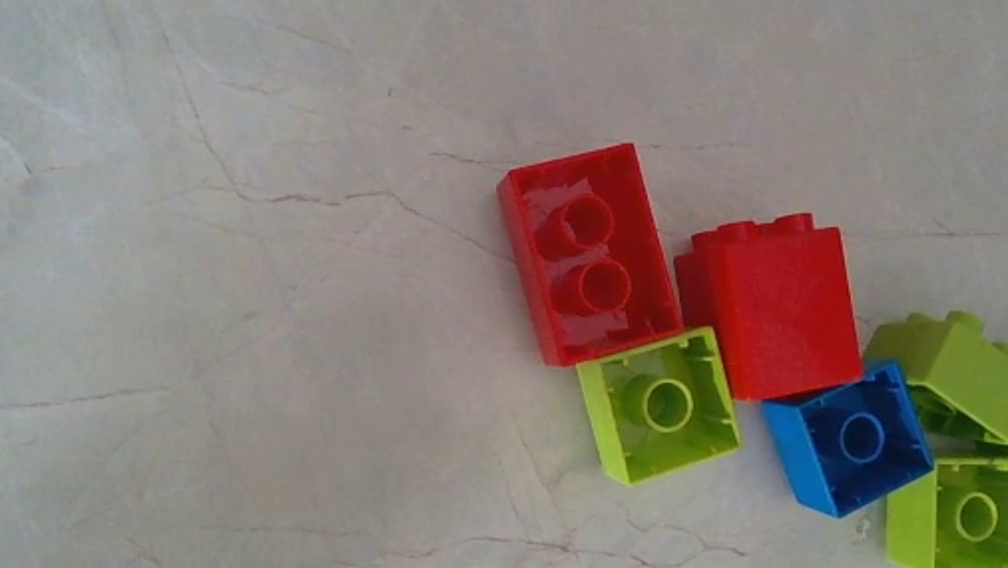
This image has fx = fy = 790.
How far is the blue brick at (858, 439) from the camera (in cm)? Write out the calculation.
Actual span ~ 3.7 cm
Edge pixels: (784, 468), (917, 416)
Span in pixels = sqrt((917 - 784)**2 + (468 - 416)**2) = 143 px
Distance = focal length * actual span / span in pixels = 790 * 3.7 / 143 = 20.4 cm
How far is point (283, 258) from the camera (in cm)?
19.2
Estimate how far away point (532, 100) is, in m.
0.207
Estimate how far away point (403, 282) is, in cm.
19.9
